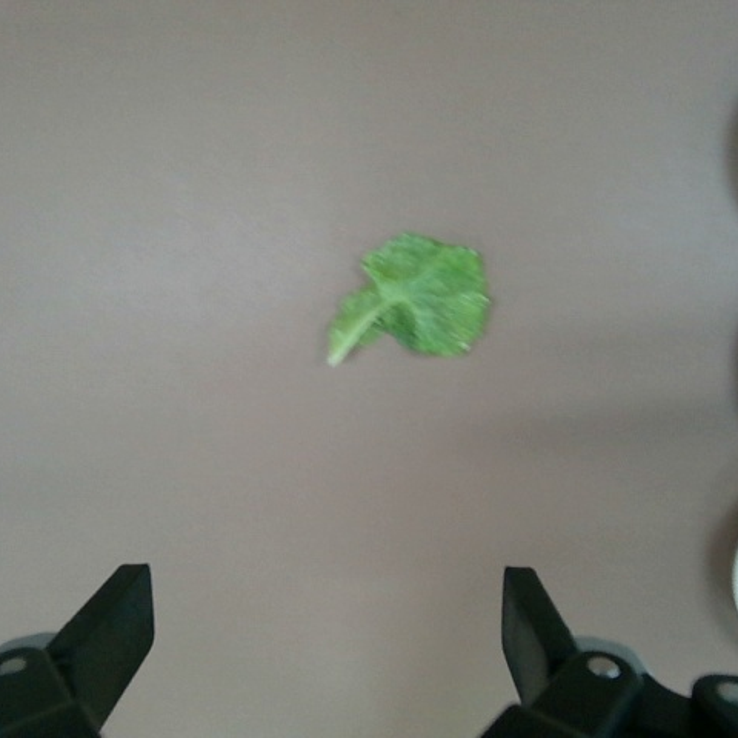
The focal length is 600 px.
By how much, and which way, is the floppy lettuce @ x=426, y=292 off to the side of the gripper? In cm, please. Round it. right: 7 centimetres
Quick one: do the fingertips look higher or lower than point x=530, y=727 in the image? higher
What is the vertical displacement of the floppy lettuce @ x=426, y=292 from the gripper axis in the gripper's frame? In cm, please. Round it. up: 11 centimetres
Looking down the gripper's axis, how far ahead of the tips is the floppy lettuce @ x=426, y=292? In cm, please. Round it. 42 centimetres
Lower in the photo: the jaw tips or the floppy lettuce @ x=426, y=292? the jaw tips
